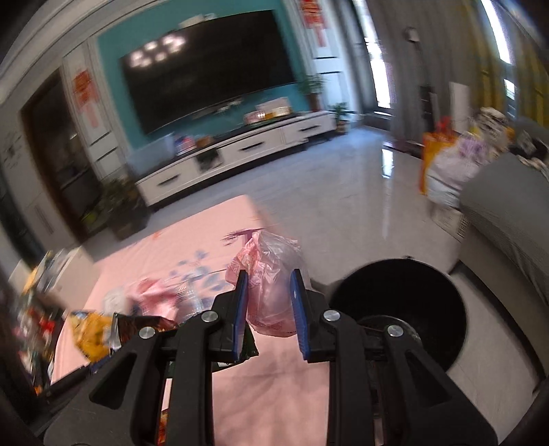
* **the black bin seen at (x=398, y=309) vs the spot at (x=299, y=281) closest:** the spot at (x=299, y=281)
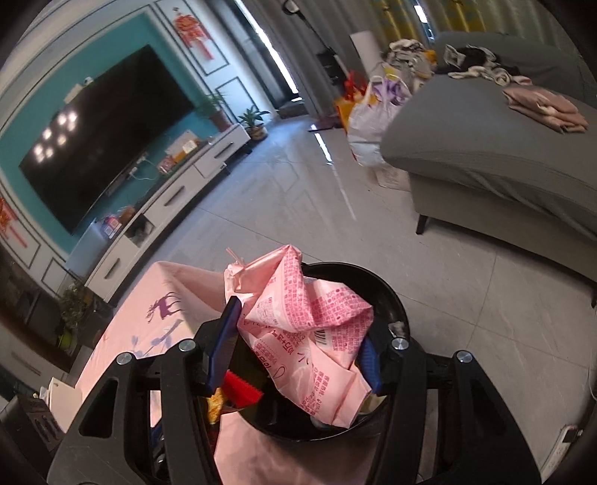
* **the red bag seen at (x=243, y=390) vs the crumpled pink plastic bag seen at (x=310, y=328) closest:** the crumpled pink plastic bag
